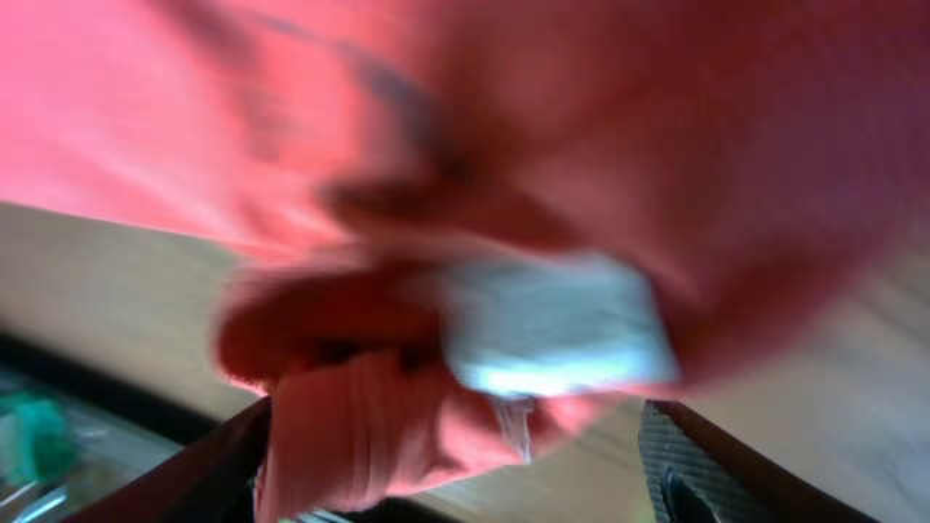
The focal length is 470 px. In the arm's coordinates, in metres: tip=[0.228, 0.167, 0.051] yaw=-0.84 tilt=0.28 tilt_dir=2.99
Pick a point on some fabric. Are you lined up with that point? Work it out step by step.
Fabric: at (375, 140)
Where the gripper would land: (504, 265)
Error right in the picture ≈ -0.041 m
Error up in the picture ≈ 0.034 m
Picture right, in the arm's axes = (cos(yaw), sin(yaw)) = (cos(-0.84), sin(-0.84)) = (0.667, -0.745)
Picture up, in the arm's axes = (-sin(yaw), cos(yaw)) = (0.745, 0.667)
Move = error right × picture right + error up × picture up = -0.041 × (0.667, -0.745) + 0.034 × (0.745, 0.667) = (-0.002, 0.053) m
Target = tip + move = (0.228, 0.167) + (-0.002, 0.053) = (0.226, 0.220) m
Length of the move = √((-0.002)² + 0.053²) = 0.053 m
Lined up (within 0.02 m)? 0.053 ≥ 0.02, so no
